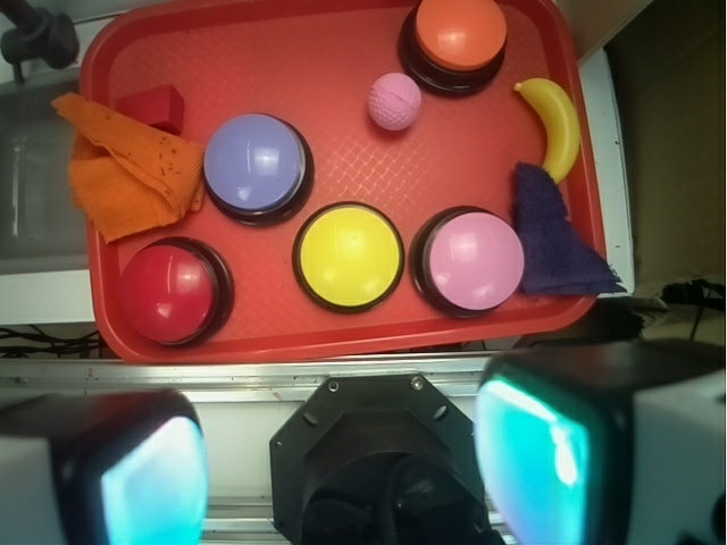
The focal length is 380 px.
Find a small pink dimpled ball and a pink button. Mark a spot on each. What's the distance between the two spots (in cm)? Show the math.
Small pink dimpled ball: pixel (394, 101), depth ≈ 27.6 cm
Pink button: pixel (476, 259), depth ≈ 27.5 cm
Offset in the image plane ≈ 13.2 cm
Depth offset = 27.6 - 27.5 = 0.1 cm
Total distance = √(offset in the image plane² + depth offset²) = √(13.2² + 0.1²) = 13.2 cm
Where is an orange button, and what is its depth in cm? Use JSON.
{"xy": [457, 34], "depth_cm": 27.2}
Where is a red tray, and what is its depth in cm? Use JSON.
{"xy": [285, 47], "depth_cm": 31.0}
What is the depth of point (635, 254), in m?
0.31
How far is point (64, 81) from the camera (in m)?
0.32
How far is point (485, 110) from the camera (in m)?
0.31
